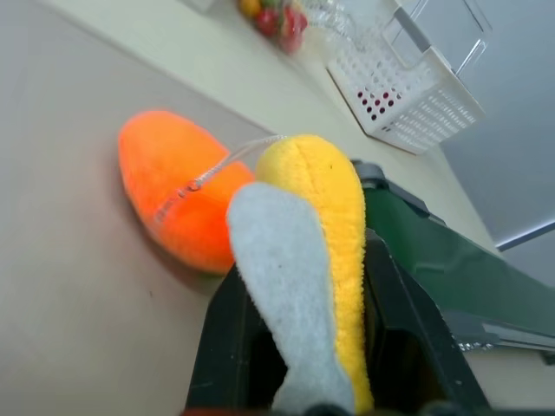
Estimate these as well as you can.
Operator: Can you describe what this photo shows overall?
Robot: A black gripper holds a soft yellow and pale grey object above a light-coloured surface, with a bright orange soft object beside it. In the background there is a white plastic basket with holes in its sides, and some small red and yellow items near it.
Operator: Please verify whether the lens is less than 30 cm from the point at (108, 223). Answer yes or no.
Robot: Yes.
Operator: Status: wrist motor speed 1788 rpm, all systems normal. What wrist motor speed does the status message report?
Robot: The reported wrist motor speed is 1788 rpm.
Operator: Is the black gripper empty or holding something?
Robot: The gripper is holding something.
Operator: The point at (263, 244) from the toy @ (325, 208), distance?
Robot: 1.7 cm.
Operator: Which is closer to the camera if you compare the point at (49, 327) and the toy @ (325, 208)?
Robot: The toy @ (325, 208).
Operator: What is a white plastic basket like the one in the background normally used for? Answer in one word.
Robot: Storage
